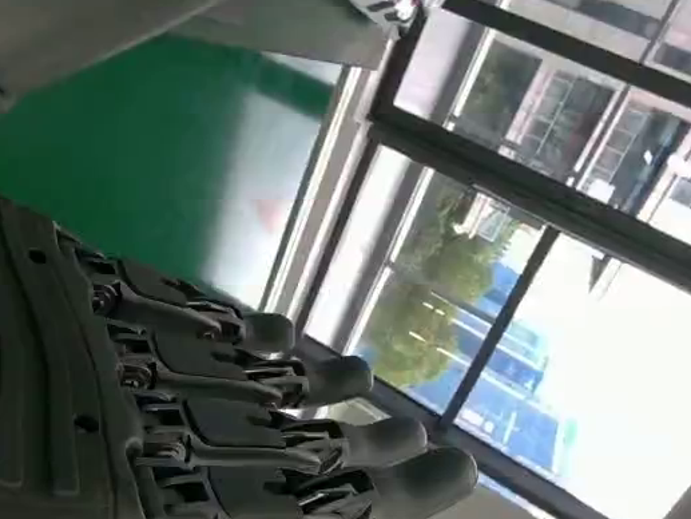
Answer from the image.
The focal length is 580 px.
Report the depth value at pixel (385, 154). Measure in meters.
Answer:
approx. 2.810 meters
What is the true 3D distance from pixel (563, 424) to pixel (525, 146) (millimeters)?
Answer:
approx. 1292 millimeters
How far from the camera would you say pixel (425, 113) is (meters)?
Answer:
approx. 2.720 meters
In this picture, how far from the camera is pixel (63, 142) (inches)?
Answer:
approx. 16.0 inches
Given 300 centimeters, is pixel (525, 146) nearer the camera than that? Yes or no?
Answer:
yes
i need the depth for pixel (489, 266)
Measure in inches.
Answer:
approx. 106.7 inches
